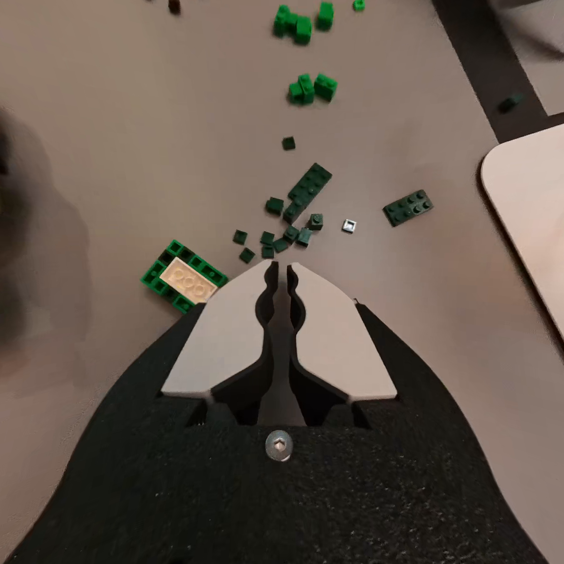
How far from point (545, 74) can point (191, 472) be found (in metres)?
0.341

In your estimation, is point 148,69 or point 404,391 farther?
point 148,69

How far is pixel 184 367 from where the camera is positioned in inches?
2.74

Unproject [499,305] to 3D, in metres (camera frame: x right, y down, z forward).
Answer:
(0.148, 0.016, 0.161)

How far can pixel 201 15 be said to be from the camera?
0.630 feet

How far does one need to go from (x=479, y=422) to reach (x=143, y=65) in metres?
0.346

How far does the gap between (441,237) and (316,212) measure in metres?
0.091

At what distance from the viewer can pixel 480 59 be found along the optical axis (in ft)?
0.631

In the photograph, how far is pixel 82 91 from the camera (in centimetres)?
17.8

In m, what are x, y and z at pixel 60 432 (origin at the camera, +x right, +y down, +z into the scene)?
(-0.133, 0.090, 0.141)

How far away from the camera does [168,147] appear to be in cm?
17.3

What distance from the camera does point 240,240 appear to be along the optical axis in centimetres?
16.0

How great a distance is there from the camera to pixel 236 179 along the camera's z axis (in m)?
0.171

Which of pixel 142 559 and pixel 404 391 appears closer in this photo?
pixel 142 559

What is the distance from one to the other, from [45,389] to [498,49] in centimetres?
41.5

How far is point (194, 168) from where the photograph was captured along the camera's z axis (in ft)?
0.562

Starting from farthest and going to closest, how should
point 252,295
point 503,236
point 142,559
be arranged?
point 503,236, point 252,295, point 142,559

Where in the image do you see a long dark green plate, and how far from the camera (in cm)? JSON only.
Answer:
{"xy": [310, 186], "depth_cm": 16.7}
